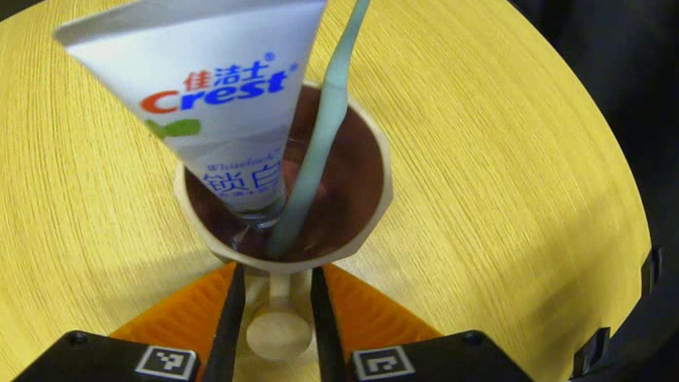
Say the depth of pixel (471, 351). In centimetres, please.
Depth: 7.7 centimetres.
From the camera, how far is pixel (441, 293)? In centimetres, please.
I'd say 21.7 centimetres.
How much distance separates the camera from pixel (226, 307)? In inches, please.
It's roughly 4.2 inches from the lens.
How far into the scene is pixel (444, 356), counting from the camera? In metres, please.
I'd estimate 0.076 metres.
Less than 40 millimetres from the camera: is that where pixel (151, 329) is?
No.
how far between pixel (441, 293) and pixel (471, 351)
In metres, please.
About 0.148 metres apart.
